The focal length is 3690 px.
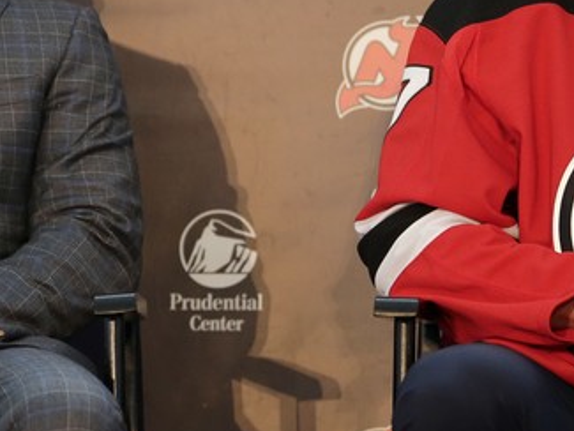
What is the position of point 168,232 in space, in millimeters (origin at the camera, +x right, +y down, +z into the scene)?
(-236, 33, 7347)

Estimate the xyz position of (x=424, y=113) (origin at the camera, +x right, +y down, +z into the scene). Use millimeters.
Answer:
(219, -162, 5872)

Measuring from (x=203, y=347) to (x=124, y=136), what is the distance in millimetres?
911

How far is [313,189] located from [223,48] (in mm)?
339

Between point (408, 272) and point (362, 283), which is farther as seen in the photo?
point (362, 283)

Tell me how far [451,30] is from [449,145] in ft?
1.02

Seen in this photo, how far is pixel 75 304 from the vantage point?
604cm

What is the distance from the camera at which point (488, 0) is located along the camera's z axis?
6037 mm

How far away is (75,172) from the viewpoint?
20.8 feet

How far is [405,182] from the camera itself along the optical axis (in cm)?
574

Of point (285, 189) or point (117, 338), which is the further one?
point (285, 189)

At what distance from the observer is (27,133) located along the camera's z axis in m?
6.37

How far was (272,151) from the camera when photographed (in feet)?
24.1

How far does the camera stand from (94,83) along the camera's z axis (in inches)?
256

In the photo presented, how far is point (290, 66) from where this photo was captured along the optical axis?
7352mm

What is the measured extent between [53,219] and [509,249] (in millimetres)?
1051

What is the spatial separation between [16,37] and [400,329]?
1.22 metres

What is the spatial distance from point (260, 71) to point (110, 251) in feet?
4.11

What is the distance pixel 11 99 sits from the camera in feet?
21.0

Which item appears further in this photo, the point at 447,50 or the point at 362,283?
the point at 362,283

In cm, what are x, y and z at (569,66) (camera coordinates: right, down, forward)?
(45, -24, 589)
